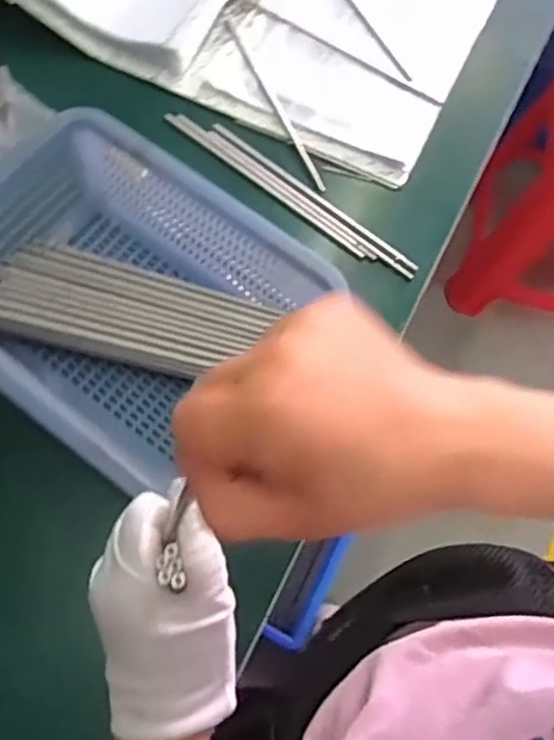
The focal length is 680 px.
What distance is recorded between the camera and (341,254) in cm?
64.0

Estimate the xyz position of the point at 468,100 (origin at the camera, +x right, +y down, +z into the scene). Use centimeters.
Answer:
(19.8, -27.9, 69.5)

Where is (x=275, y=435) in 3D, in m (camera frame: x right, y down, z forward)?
(-0.001, 0.020, 0.220)

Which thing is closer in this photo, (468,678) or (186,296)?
(468,678)

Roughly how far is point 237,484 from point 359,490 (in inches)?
1.60

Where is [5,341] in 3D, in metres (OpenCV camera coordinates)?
(-0.233, -0.026, 0.575)

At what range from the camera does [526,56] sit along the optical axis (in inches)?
28.32

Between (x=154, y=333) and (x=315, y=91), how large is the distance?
322 millimetres

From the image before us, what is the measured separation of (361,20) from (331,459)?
644 mm

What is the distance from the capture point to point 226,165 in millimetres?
665

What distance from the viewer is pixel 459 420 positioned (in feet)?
0.782

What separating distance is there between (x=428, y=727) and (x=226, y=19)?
0.661 meters

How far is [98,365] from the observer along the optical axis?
589 millimetres

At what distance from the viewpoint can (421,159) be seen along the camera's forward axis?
28.55 inches

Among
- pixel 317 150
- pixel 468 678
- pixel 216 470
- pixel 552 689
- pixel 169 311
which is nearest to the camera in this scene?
pixel 216 470

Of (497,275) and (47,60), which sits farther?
(497,275)

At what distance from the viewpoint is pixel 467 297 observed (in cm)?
134.7

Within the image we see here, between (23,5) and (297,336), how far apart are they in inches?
24.36

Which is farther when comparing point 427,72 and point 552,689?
point 427,72

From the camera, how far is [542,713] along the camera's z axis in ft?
1.077

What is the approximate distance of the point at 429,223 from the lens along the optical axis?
749mm

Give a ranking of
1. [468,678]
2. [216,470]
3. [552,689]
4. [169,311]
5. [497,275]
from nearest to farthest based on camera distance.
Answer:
[216,470] < [552,689] < [468,678] < [169,311] < [497,275]

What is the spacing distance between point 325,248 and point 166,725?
431mm
